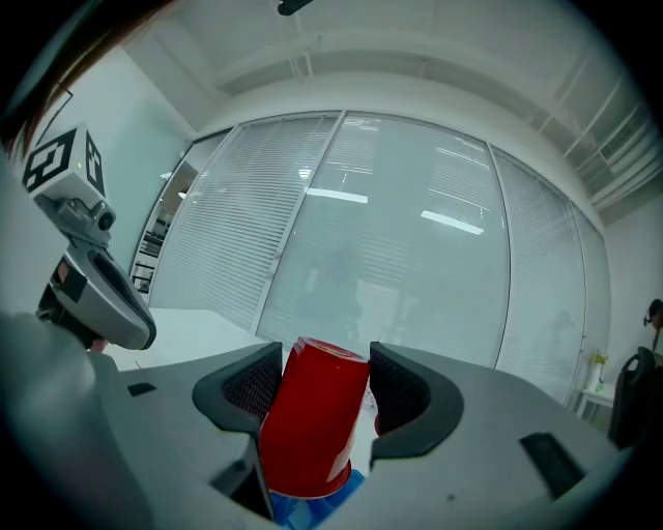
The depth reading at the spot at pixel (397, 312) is 55.9 centimetres.
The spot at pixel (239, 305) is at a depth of 66.5 centimetres.
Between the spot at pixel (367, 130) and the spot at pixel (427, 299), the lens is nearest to the spot at pixel (427, 299).
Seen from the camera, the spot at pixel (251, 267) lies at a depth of 70.1 centimetres.
